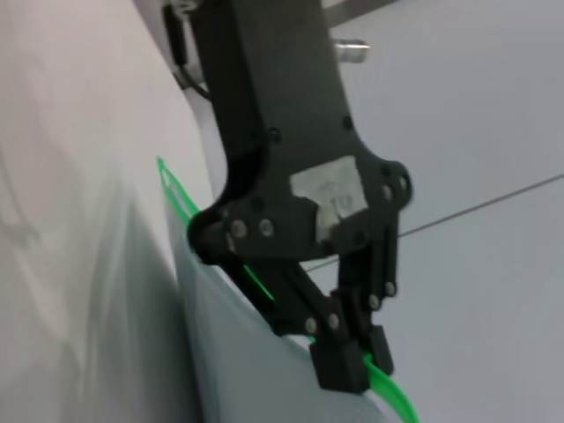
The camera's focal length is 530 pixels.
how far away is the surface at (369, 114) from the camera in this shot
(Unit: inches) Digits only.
22.3
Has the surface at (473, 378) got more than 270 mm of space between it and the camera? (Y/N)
Y.
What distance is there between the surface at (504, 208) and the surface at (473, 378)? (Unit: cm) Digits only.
15.3
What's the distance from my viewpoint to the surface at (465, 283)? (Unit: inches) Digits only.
18.3
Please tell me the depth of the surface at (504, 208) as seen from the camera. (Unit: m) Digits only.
0.485
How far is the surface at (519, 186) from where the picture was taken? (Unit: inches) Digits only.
19.3
